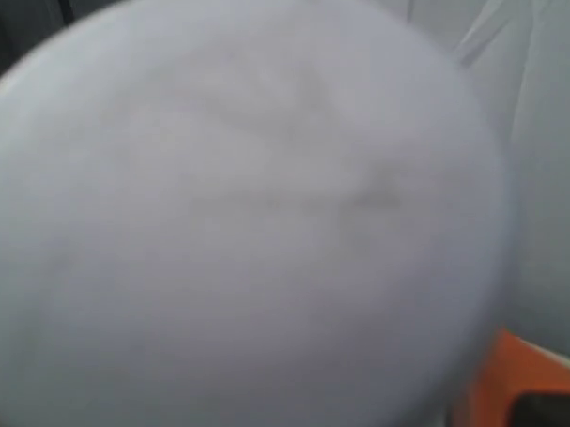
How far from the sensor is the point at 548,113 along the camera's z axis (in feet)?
1.598

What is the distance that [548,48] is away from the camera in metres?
0.460

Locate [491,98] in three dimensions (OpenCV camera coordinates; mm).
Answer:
(228, -128, 515)

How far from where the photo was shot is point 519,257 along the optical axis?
0.579 metres

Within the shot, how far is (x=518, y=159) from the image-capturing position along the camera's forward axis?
1.734 feet

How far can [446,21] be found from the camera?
1.651 feet

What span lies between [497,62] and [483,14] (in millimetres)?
52

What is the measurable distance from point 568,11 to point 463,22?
3.83 inches

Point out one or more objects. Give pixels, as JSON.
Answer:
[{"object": "blurred white cap", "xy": [243, 217]}]

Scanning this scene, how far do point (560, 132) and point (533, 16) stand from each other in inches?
4.81

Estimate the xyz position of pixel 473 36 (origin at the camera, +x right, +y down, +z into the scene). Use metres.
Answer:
(0.201, -0.190, 0.495)

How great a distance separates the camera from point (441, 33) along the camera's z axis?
511 mm

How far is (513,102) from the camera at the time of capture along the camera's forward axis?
1.650 ft

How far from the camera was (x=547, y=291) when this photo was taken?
0.585 meters
